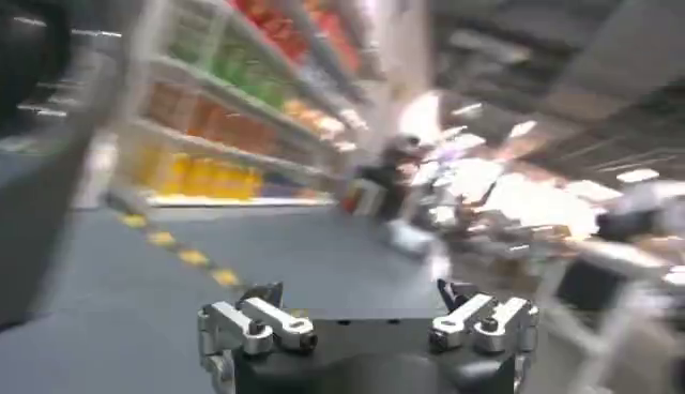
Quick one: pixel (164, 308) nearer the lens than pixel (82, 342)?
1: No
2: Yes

1

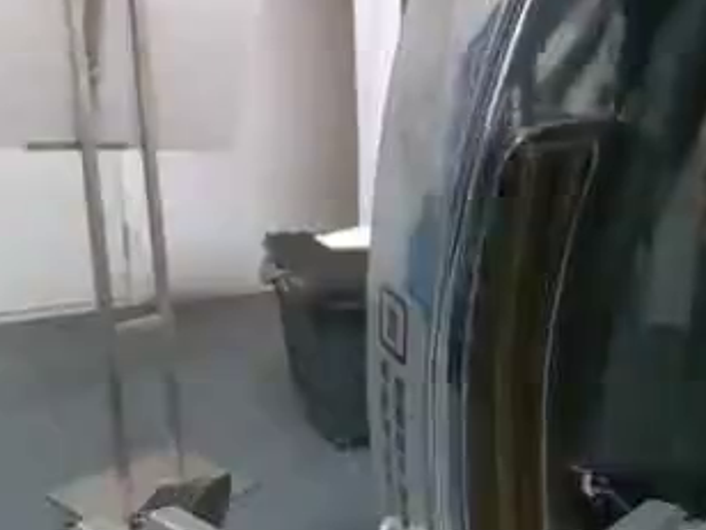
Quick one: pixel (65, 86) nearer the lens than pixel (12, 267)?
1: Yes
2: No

1

